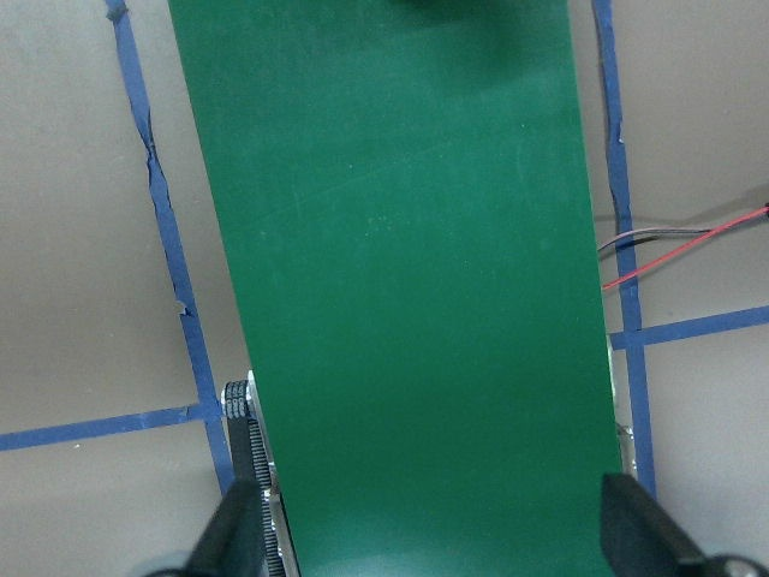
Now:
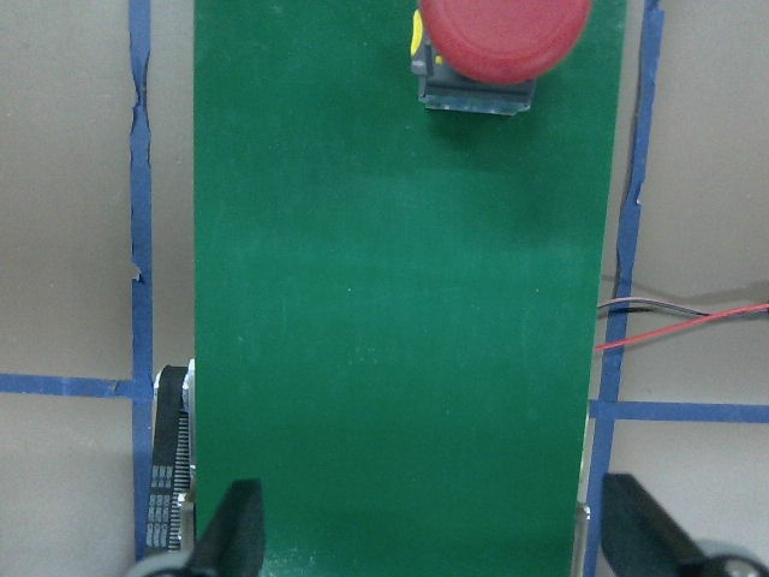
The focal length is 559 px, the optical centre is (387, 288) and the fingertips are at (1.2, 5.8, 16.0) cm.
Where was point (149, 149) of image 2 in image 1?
[169, 196]
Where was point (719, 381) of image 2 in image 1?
[734, 290]
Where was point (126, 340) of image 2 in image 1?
[187, 369]
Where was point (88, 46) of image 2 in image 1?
[95, 117]
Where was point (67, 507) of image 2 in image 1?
[168, 526]
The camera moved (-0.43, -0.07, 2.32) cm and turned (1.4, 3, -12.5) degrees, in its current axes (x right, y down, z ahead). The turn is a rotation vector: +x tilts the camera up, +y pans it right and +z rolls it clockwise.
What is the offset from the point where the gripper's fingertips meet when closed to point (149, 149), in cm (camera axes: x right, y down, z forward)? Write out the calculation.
In image 1: (169, 196)
Lens distortion: small, but the point shifts too little to triangulate reliably
Estimated depth ≈ 26.6 cm
Right of the camera = (x − centre x) × depth ÷ focal length = (149 − 387) × 26.6 ÷ 559 = -11.3 cm
Down from the camera = (y − centre y) × depth ÷ focal length = (149 − 288) × 26.6 ÷ 559 = -6.6 cm
Offset = (right, down, depth) − fingertips = (-11.3, -6.6, 26.6) − (1.2, 5.8, 16.0) = (-12.5, -12.4, 10.6) cm
Would the fingertips close on that exact spot? no
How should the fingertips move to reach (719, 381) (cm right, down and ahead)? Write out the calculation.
In image 1: (734, 290)
Lens distortion: small
Corrected for the turn = (734, 290) rotated by (-1.4, -3, 12.5) degrees = (686, 373)
Shift in x = 686 − 719 = -33 px
Pixels from centre = 686 − 387 = 299 px
Depth = (focal length × move right − pixels from centre × move ahead) ÷ shift = (559 × (-0.43) − 299 × 2.32) ÷ (-33) = (-240.37 − 693.68) ÷ (-33) = -934.05 ÷ (-33) = 28.3 cm
Right of the camera = (x − centre x) × depth ÷ focal length = (719 − 387) × 28.3 ÷ 559 = 16.8 cm
Down from the camera = (y − centre y) × depth ÷ focal length = (381 − 288) × 28.3 ÷ 559 = 4.7 cm
Offset = (right, down, depth) − fingertips = (16.8, 4.7, 28.3) − (1.2, 5.8, 16.0) = (15.6, -1.1, 12.3) cm
Would the fingertips close on that exact spot? no
